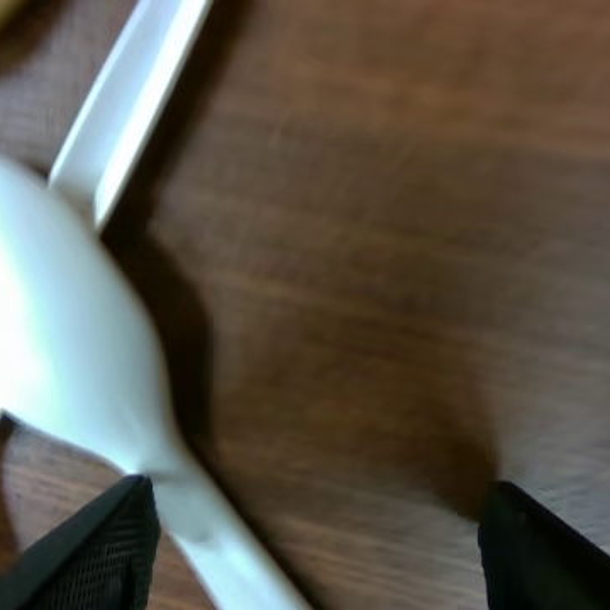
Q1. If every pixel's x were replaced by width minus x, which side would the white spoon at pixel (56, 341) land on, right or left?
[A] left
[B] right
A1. B

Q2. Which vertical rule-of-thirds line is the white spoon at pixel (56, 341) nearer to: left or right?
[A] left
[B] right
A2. A

